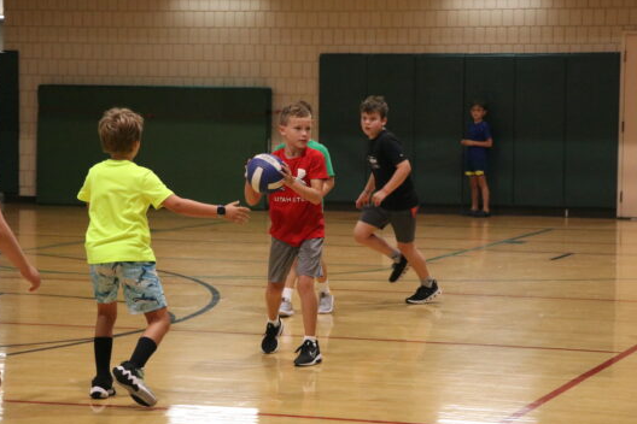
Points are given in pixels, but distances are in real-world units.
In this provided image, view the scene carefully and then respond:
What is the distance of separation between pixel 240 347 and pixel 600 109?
37.7 ft

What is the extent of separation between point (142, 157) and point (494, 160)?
5724 mm

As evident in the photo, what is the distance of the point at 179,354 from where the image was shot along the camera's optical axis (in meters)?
6.96

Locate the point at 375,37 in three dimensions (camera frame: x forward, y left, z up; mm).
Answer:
(18204, -903, 2747)

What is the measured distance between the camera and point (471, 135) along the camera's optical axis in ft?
57.6

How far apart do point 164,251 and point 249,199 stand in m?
6.31

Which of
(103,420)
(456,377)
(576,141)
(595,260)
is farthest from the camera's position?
(576,141)

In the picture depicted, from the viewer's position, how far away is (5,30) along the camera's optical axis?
19.5m

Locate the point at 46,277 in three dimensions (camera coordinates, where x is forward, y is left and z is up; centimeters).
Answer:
(1040, 245, -59)

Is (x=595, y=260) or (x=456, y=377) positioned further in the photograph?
(x=595, y=260)

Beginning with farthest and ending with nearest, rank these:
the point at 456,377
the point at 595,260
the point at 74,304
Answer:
the point at 595,260
the point at 74,304
the point at 456,377

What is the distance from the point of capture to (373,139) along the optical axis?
29.2 feet

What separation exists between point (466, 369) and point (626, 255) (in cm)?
641

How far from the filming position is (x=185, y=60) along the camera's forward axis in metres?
18.9

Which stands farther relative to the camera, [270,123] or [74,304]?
[270,123]

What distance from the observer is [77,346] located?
7.20 meters

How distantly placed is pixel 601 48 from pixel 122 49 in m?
7.71

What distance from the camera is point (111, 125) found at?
18.3ft

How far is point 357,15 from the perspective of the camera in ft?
59.8

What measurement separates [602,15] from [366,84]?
3.74 m

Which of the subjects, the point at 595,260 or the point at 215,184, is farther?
the point at 215,184

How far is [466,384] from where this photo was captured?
6.17 metres

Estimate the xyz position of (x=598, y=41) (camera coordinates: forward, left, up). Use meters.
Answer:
(17.33, -4.21, 2.56)
